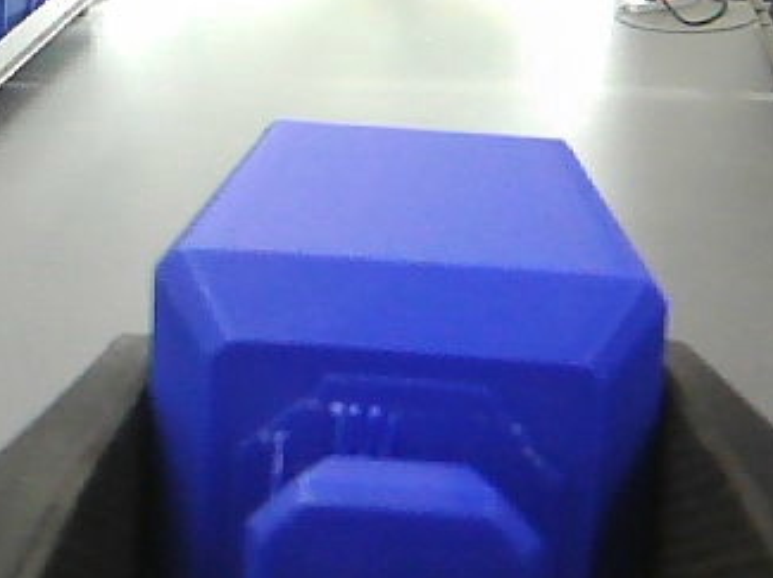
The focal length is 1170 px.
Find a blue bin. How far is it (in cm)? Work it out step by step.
Pixel: (403, 384)
Opposite edges: (155, 423), (649, 448)
Size in the image = √((649 - 155)² + (448 - 423)²) = 495 px
Physical size ≈ 4.2 cm
Distance = focal length × physical size / size in the image = 1170 × 4.2 / 495 = 9.9 cm
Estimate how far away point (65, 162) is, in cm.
253.9
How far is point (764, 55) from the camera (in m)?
2.953
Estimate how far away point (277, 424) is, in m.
0.093
